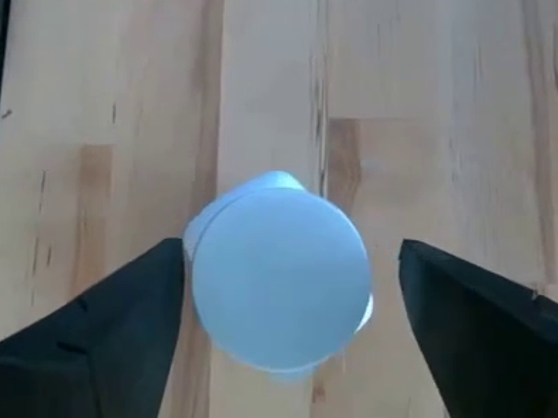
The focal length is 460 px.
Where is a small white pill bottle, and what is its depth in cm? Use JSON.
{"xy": [277, 273], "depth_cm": 9.6}
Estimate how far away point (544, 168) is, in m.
0.180
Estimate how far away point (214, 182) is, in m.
0.184
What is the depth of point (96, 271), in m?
0.181
